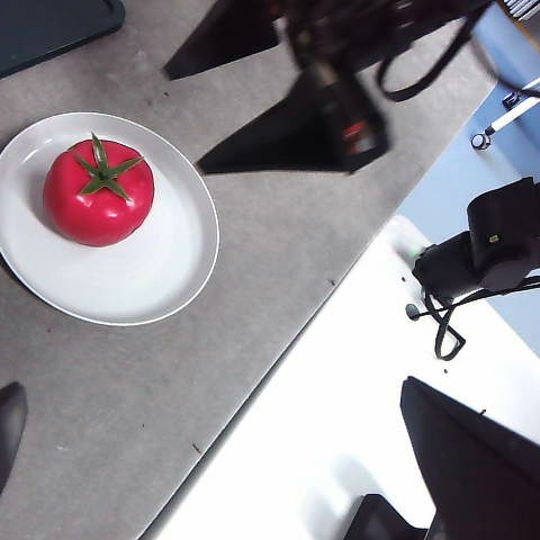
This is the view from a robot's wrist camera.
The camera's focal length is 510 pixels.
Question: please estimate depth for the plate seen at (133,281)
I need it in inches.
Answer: approximately 16.3 inches

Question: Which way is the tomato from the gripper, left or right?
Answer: left

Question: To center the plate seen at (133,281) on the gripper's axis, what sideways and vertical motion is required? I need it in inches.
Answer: left: 2.7 inches and down: 3.2 inches

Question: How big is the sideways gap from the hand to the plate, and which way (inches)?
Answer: left: 2.7 inches

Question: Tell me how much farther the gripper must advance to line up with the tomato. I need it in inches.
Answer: approximately 10.1 inches

